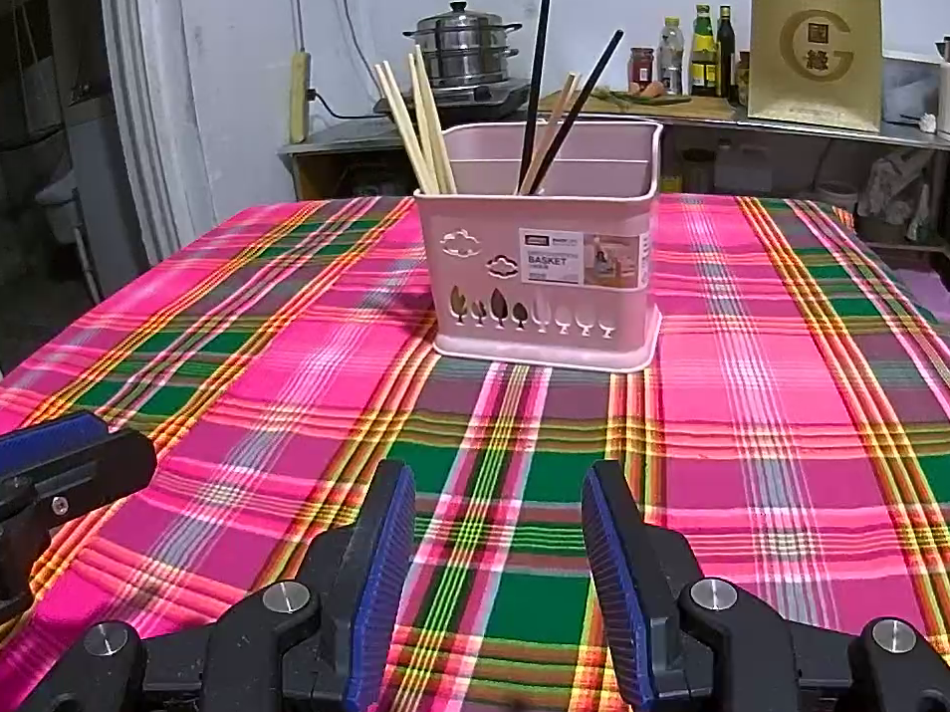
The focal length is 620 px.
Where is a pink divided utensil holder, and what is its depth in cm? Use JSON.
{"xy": [534, 280], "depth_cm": 36.9}
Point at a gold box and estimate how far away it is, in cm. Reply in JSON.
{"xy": [816, 37], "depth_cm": 102.0}
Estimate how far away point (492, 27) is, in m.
1.393
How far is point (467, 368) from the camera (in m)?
0.389
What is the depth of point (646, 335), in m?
0.375
